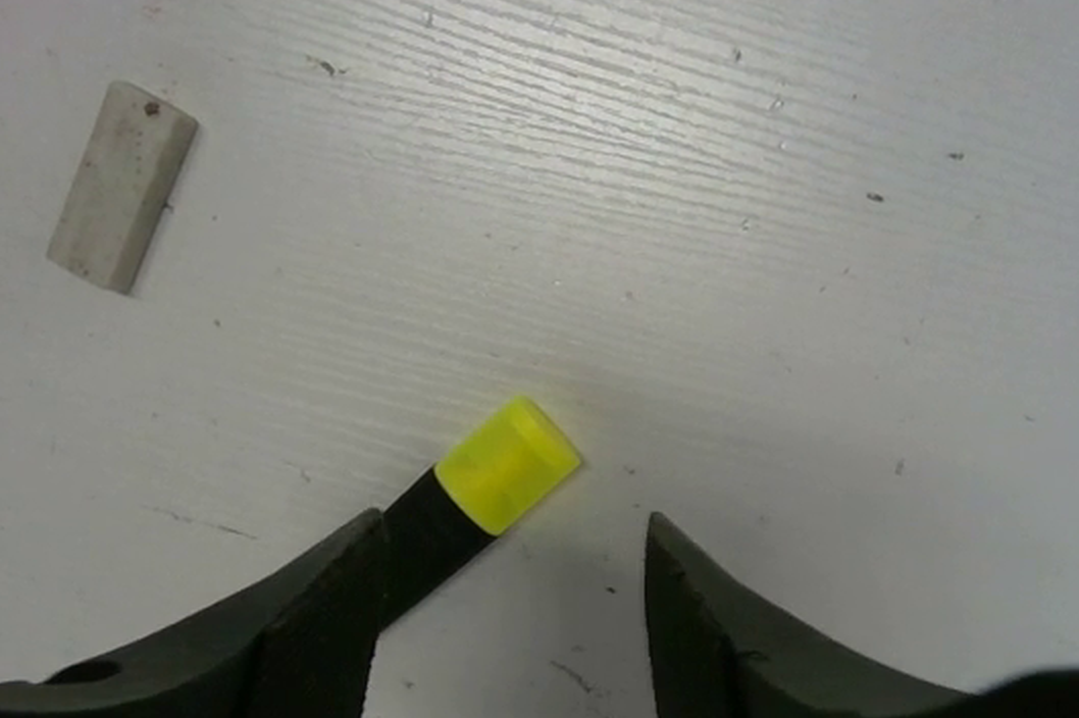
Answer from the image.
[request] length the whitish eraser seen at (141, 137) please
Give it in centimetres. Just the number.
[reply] 5.4
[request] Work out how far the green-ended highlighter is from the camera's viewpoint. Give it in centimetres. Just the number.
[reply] 22.0
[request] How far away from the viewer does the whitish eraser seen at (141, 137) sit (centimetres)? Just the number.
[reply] 21.4
